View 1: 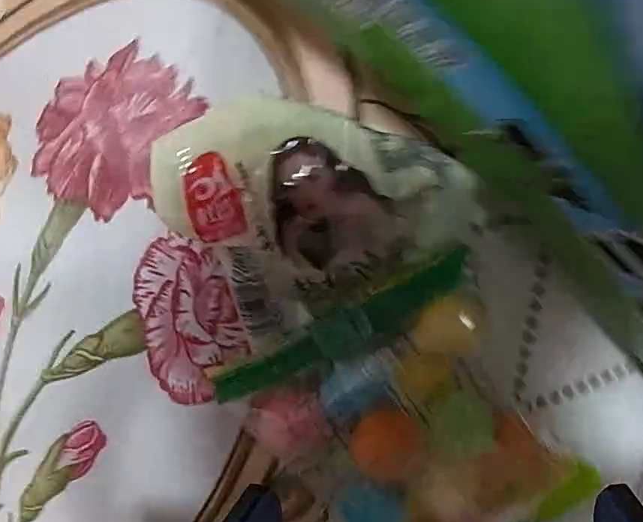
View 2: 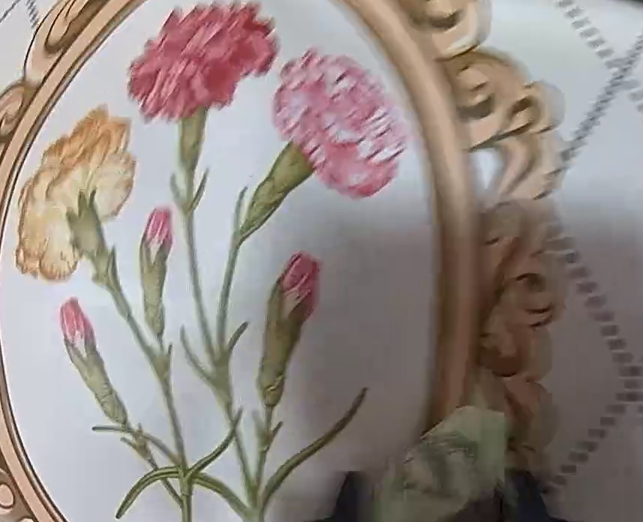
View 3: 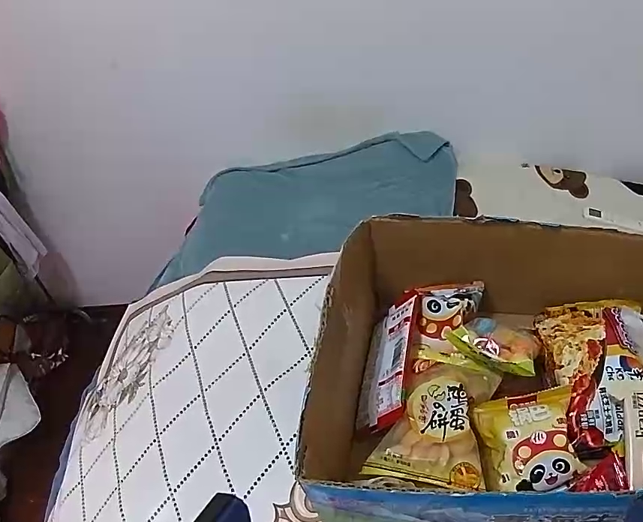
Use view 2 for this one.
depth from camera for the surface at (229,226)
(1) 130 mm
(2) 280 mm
1
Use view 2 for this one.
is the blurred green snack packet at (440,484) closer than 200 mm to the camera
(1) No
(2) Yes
2
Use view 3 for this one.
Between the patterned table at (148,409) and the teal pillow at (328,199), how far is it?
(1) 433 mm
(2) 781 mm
2
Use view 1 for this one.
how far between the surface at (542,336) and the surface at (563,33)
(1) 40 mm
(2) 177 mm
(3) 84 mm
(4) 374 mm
3
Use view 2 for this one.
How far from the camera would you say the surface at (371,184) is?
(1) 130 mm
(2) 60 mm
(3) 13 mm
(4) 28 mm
1
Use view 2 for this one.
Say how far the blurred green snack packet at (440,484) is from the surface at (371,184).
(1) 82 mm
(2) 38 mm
1
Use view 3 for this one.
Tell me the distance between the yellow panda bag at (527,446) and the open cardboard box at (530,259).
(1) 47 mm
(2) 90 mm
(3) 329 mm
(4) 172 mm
4
